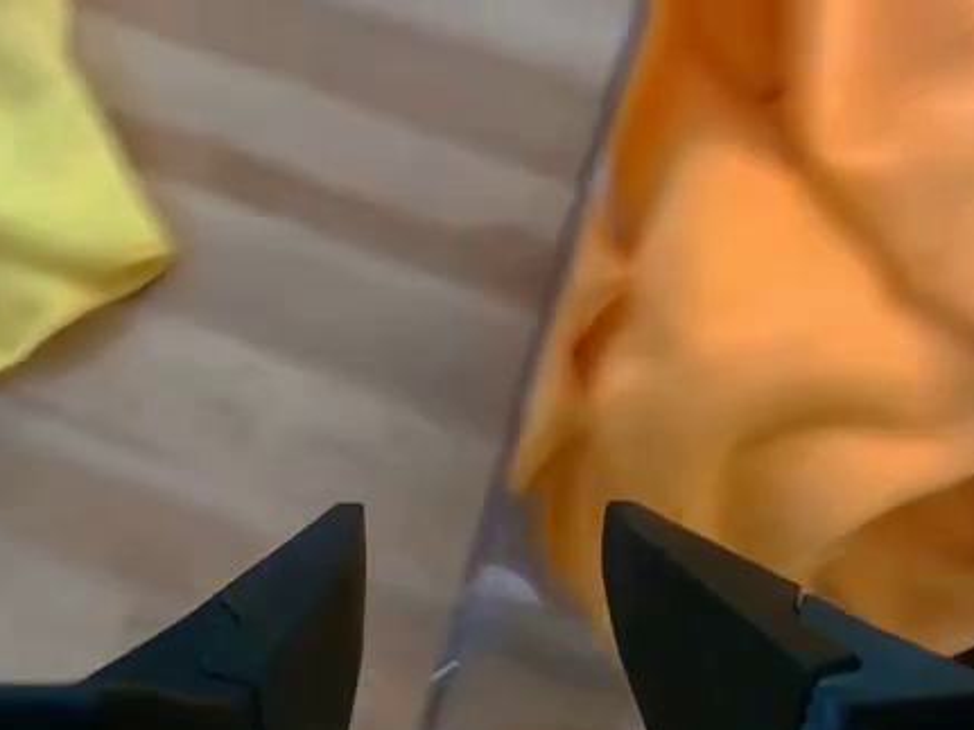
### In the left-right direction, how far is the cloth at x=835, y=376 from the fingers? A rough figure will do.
Right by 7 cm.

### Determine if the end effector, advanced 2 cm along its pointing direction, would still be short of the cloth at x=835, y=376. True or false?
True.

